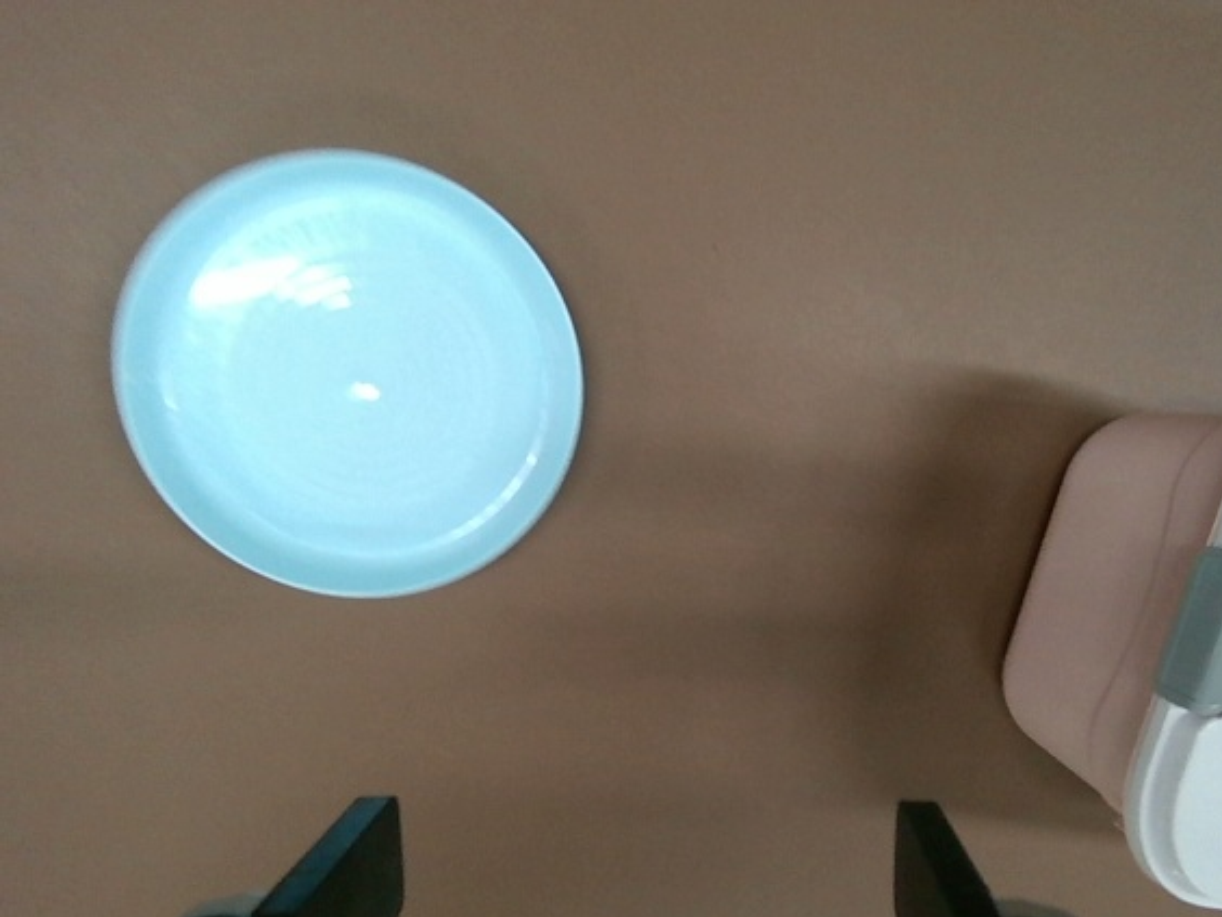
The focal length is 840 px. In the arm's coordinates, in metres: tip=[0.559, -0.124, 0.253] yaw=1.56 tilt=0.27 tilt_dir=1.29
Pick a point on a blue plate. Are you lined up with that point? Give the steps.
Blue plate: at (349, 369)
Going straight down, the gripper lands at: (541, 577)
Offset right in the picture ≈ -0.079 m
Offset up in the picture ≈ 0.100 m
Picture right, in the arm's axes = (cos(yaw), sin(yaw)) = (cos(1.56), sin(1.56)) = (0.011, 1.000)
Picture up, in the arm's axes = (-sin(yaw), cos(yaw)) = (-1.000, 0.011)
Move = offset right × picture right + offset up × picture up = -0.079 × (0.011, 1.000) + 0.100 × (-1.000, 0.011) = (-0.101, -0.078) m
Target = tip + move = (0.559, -0.124) + (-0.101, -0.078) = (0.458, -0.202) m
Distance to move = √((-0.101)² + (-0.078)²) = 0.128 m
Lined up (within 0.02 m)? 0.128 ≥ 0.02, so no
